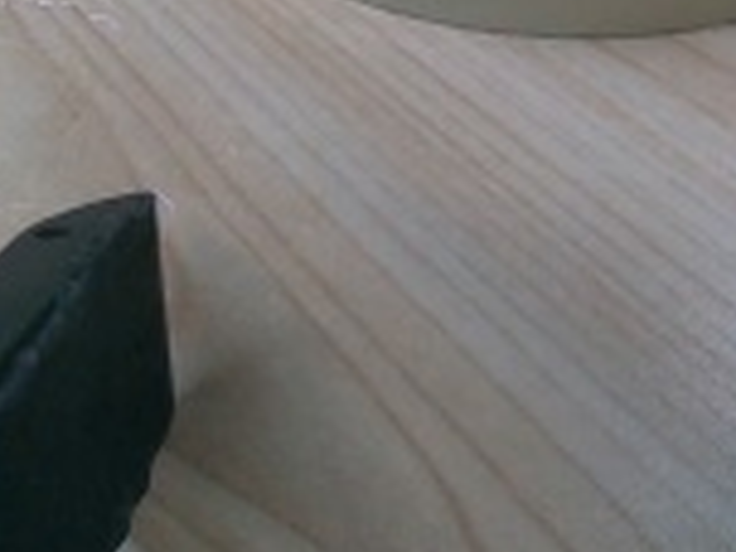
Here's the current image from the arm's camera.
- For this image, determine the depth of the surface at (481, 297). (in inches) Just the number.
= 4.3
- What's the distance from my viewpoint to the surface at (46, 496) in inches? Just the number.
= 2.7
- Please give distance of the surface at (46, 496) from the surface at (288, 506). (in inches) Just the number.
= 1.4
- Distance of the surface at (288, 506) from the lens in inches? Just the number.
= 4.0
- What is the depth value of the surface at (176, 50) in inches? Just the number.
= 4.9
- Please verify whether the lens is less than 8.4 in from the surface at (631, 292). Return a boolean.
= True
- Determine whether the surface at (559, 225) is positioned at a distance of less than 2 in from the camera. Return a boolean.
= False
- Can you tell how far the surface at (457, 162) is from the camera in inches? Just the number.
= 4.6
